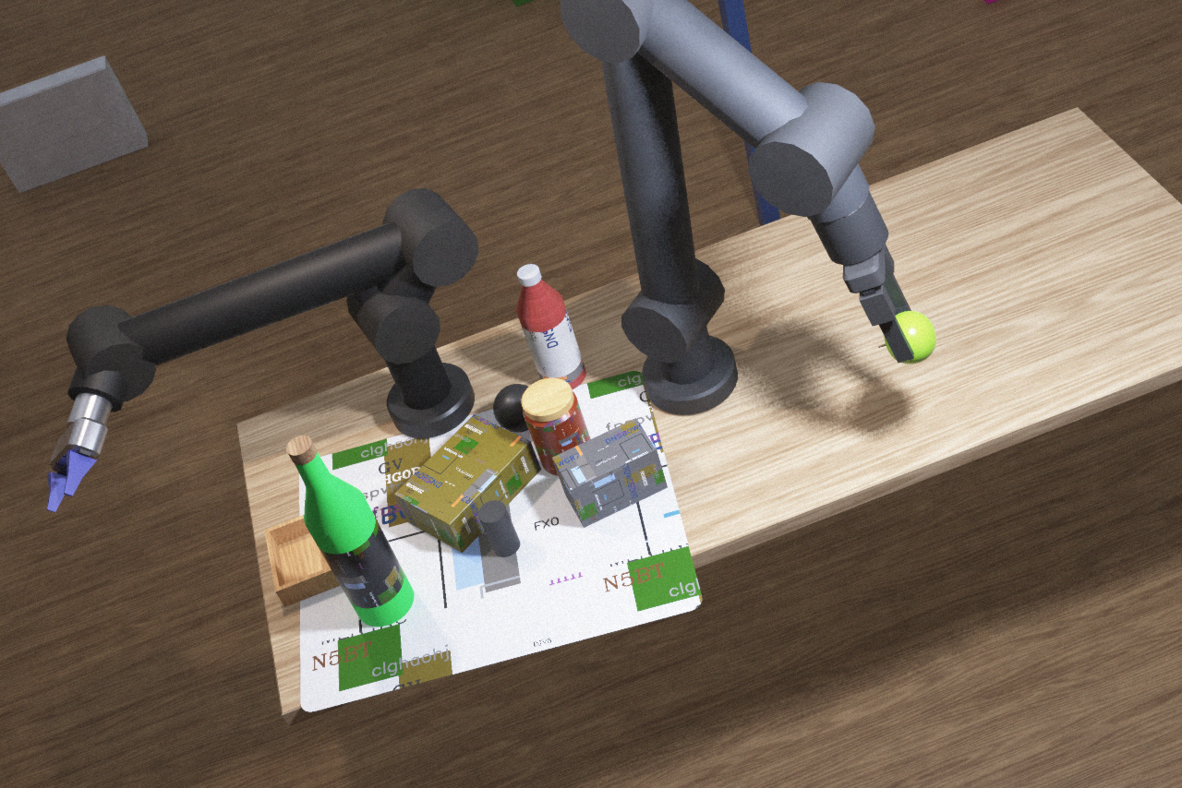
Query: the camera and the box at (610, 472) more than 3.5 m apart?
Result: no
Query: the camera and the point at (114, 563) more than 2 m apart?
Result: yes
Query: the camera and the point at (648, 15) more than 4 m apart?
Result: no
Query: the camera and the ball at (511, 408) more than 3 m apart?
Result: no
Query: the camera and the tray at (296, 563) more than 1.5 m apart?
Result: yes
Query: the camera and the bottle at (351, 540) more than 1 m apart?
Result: yes
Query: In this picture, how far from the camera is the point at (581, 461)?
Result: 1.81 m
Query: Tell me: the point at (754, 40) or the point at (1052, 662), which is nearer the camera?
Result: the point at (1052, 662)
